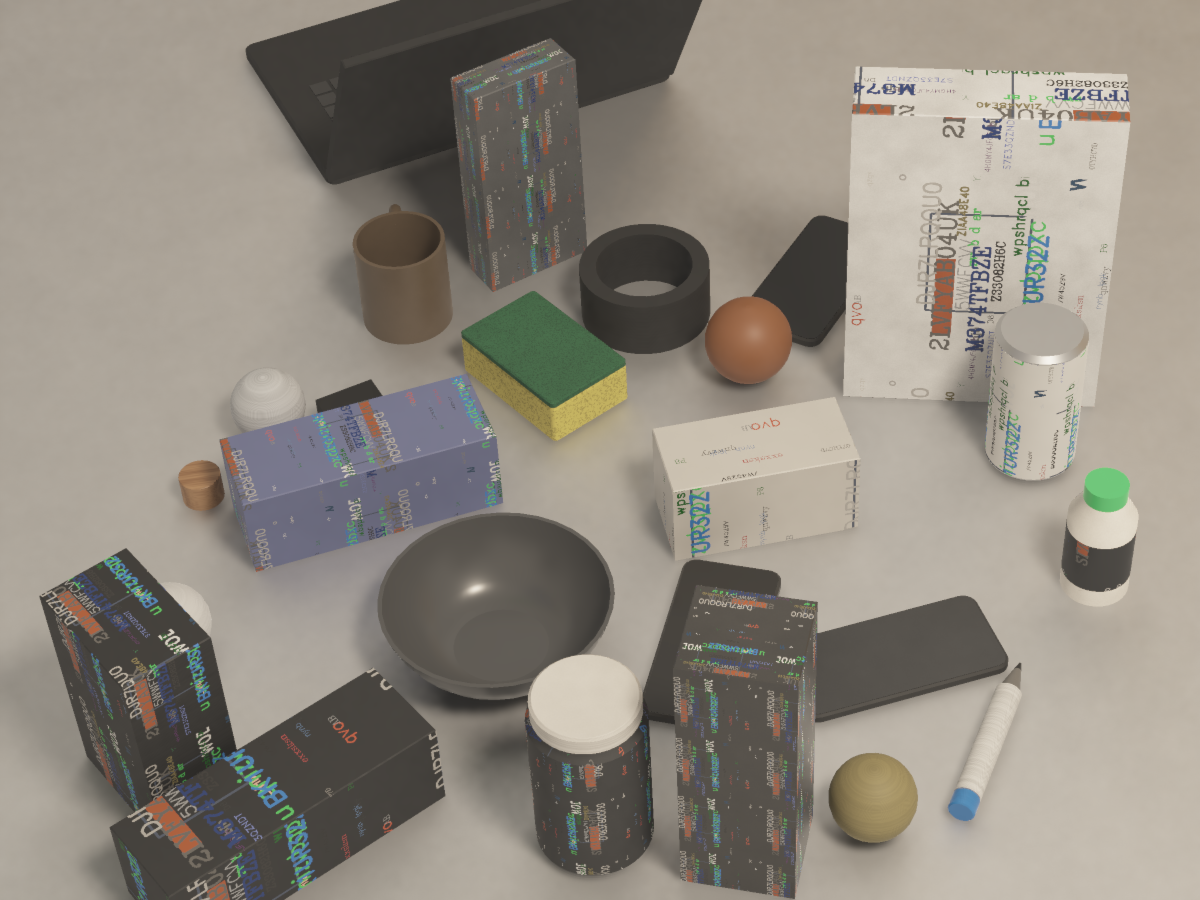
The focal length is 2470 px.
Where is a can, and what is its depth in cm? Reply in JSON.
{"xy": [1036, 391], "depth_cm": 174.6}
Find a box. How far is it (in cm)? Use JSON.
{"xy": [745, 739], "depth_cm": 145.6}
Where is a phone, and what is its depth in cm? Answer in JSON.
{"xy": [811, 280], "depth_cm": 197.4}
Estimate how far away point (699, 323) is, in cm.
193.9
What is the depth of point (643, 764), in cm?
152.3
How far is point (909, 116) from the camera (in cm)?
169.9
